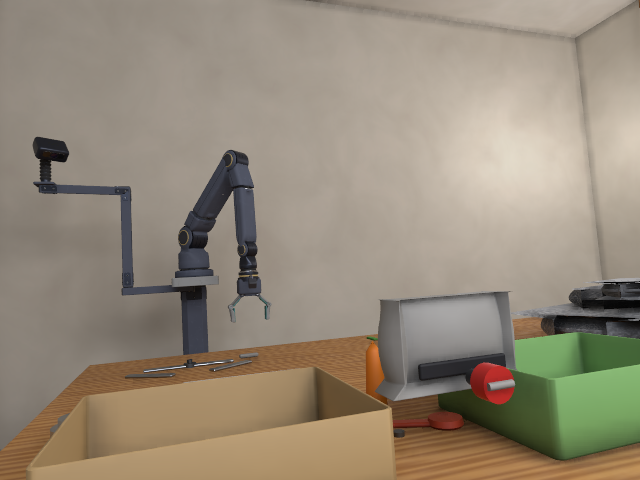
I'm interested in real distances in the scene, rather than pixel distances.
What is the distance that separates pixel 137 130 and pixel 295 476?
1.923m

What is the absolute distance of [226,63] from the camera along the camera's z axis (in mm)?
2191

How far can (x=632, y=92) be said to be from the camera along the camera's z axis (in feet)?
8.464

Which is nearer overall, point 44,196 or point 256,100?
point 44,196

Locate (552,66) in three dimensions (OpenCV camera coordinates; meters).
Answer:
(1.460, -1.090, 2.844)

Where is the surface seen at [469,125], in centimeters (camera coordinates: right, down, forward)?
(85.9, -65.8, 260.2)

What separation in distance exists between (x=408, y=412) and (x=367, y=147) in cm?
178.5

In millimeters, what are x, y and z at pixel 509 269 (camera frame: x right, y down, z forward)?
(1085, 169, 2591)

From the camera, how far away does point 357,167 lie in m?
2.355

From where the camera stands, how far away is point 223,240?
210.4 centimetres

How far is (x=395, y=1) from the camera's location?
241.3cm

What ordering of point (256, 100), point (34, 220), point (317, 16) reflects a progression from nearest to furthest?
1. point (34, 220)
2. point (256, 100)
3. point (317, 16)

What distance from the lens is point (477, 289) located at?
2.511m

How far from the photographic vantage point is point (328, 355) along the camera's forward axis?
4.601 ft

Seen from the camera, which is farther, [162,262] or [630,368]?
[162,262]

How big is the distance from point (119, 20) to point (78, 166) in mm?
702

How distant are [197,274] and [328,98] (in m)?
1.252

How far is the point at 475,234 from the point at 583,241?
78.6 centimetres

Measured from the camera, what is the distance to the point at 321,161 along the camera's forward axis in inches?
90.37

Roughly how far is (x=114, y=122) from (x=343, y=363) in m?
1.503

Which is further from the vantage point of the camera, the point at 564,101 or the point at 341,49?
the point at 564,101

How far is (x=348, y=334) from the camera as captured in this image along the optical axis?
2250 millimetres

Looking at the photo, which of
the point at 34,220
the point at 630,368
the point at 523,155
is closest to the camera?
the point at 630,368
